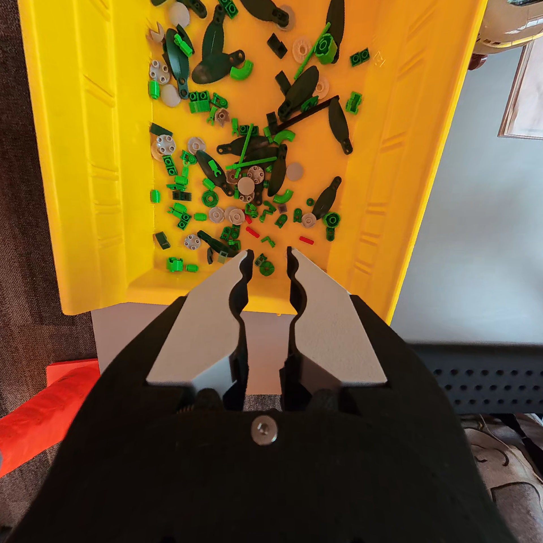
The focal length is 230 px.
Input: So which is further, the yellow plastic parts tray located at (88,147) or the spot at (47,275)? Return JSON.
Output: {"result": "spot at (47,275)"}
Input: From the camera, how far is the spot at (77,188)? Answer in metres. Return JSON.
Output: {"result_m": 0.135}
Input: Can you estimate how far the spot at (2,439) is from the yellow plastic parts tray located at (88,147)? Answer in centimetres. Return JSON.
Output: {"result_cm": 98.3}
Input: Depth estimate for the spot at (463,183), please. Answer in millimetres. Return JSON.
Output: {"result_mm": 242}
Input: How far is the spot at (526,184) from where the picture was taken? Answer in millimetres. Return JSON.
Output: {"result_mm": 247}
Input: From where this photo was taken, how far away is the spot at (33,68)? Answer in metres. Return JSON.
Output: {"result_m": 0.106}
